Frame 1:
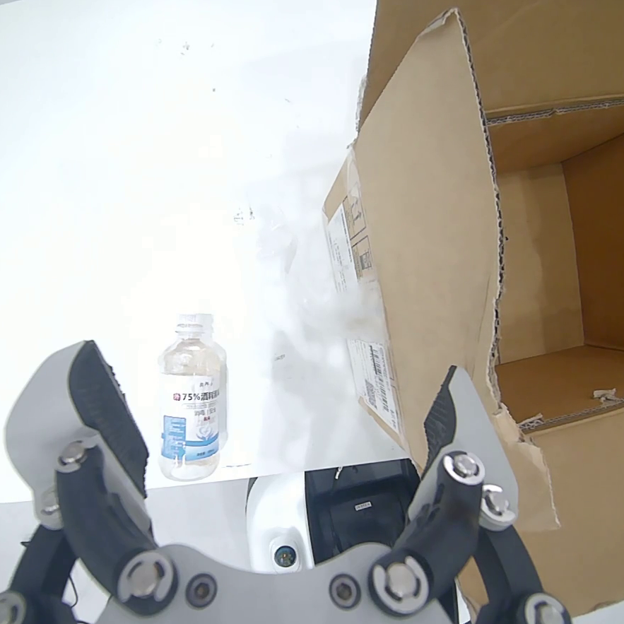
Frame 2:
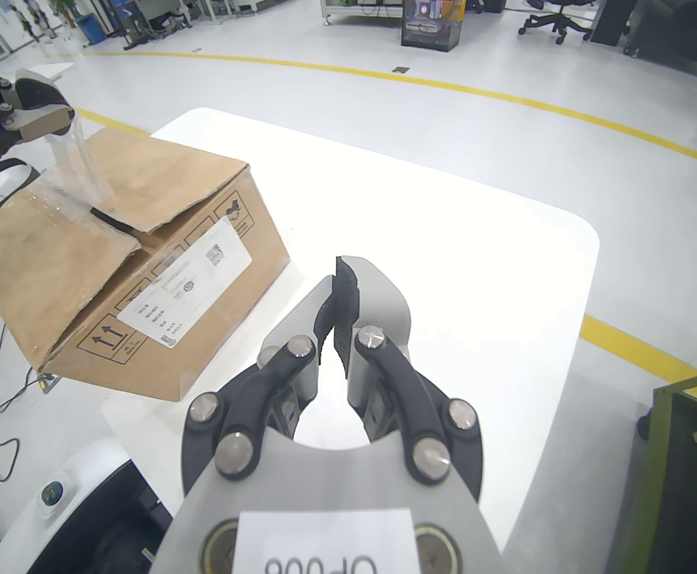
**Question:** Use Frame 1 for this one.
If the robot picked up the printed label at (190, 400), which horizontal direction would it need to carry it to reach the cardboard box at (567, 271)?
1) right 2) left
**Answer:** 1) right

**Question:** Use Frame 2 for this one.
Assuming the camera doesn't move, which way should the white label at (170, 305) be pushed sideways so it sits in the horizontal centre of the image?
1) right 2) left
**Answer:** 1) right

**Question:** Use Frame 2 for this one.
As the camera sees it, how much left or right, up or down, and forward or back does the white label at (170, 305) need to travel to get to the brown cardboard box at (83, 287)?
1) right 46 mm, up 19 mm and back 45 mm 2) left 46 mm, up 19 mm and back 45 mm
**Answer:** 2) left 46 mm, up 19 mm and back 45 mm

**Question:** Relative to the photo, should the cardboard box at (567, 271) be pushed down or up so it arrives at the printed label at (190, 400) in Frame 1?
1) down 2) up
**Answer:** 1) down

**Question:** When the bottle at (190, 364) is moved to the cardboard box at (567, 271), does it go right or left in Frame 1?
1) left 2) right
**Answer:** 2) right

